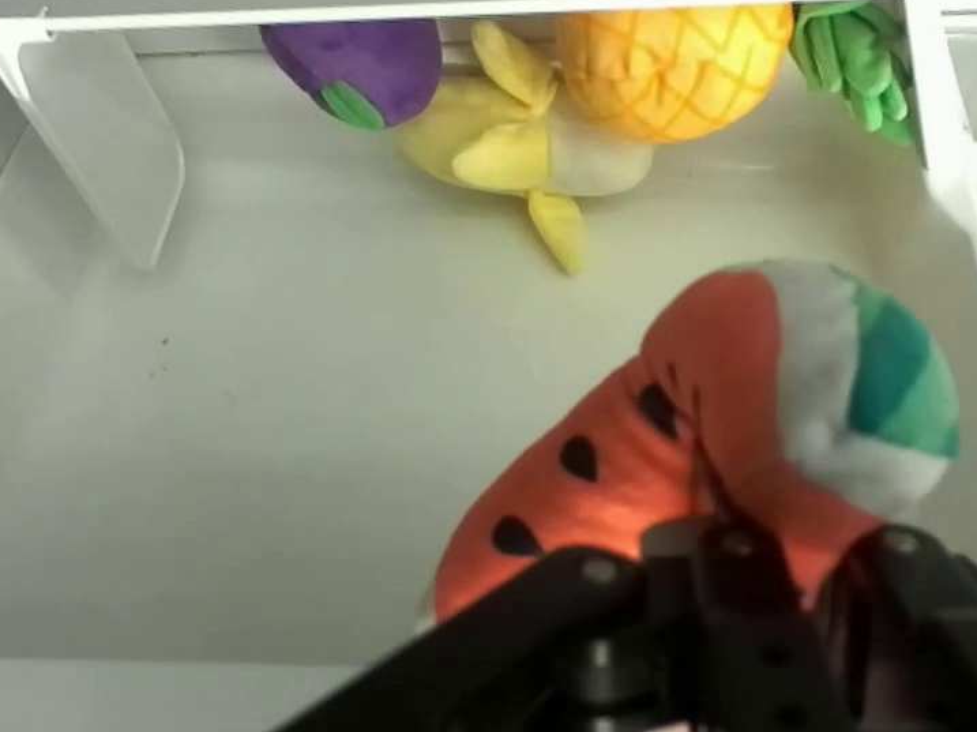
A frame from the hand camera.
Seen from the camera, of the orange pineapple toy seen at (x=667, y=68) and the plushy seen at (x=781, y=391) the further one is the orange pineapple toy.
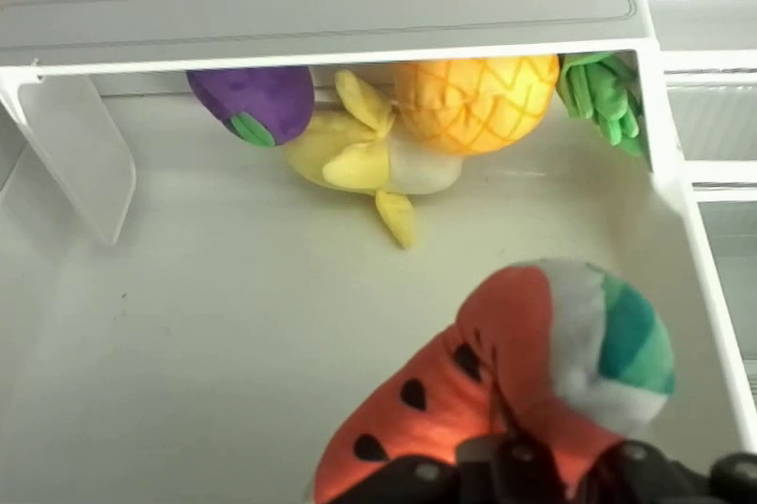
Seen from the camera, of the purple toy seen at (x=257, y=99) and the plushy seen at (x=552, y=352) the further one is the purple toy.
